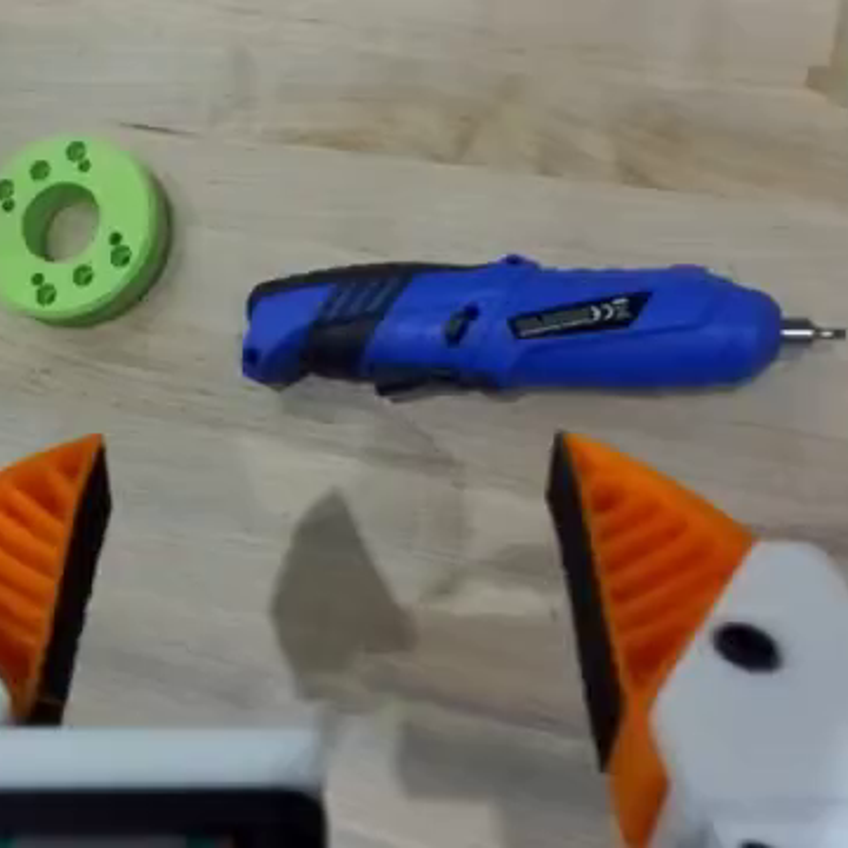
the screwdriver located at <512, 323> span across: 0.05 metres
the screwdriver located at <512, 323> major axis length: 0.20 metres
